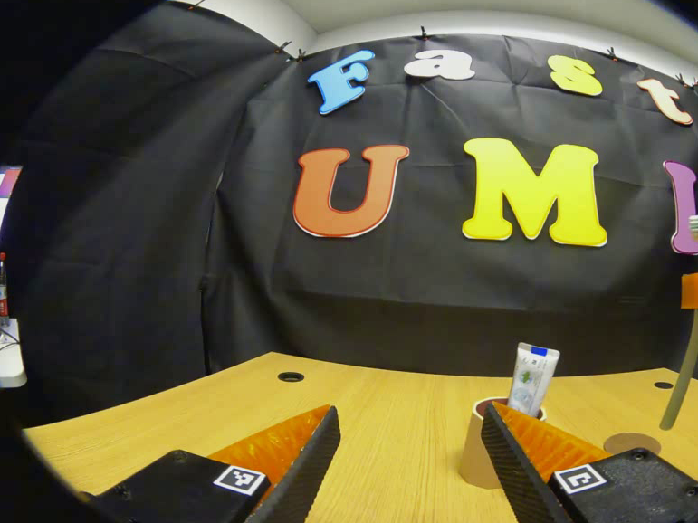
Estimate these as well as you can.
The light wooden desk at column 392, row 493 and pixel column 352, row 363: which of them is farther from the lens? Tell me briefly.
pixel column 352, row 363
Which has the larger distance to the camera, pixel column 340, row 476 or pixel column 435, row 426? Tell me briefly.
It's pixel column 435, row 426.
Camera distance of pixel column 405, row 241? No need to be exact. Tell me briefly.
Its depth is about 64 cm.
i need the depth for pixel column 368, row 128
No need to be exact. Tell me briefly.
Looks like 75 cm.
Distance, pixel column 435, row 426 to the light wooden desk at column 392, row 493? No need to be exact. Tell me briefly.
I get 17 cm.
